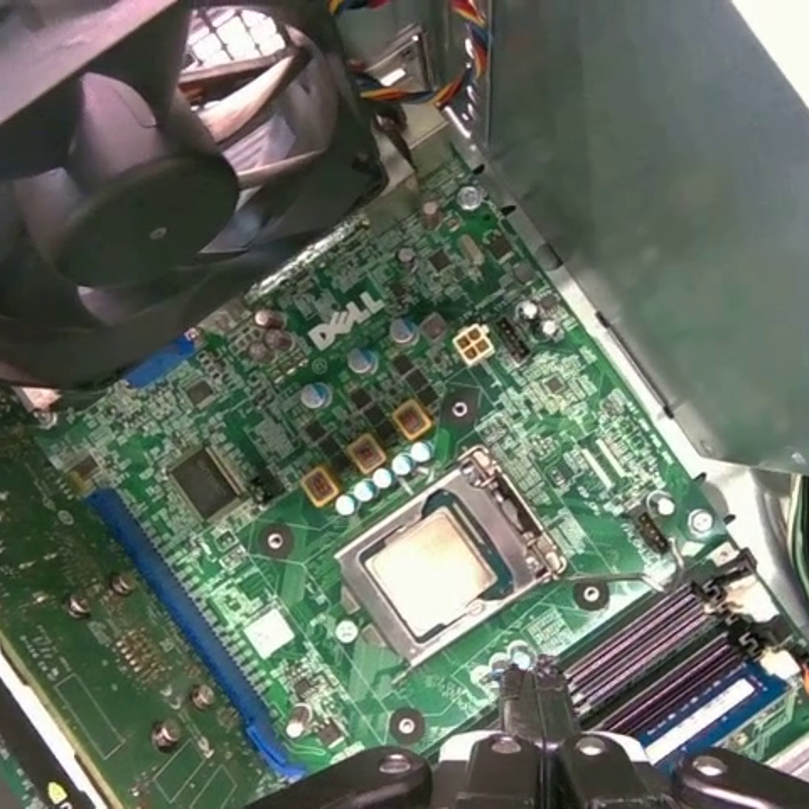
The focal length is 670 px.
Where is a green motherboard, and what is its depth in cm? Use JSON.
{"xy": [395, 471], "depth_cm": 21.5}
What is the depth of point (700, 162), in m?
0.112
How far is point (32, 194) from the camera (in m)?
0.108
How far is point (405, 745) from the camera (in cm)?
22.1
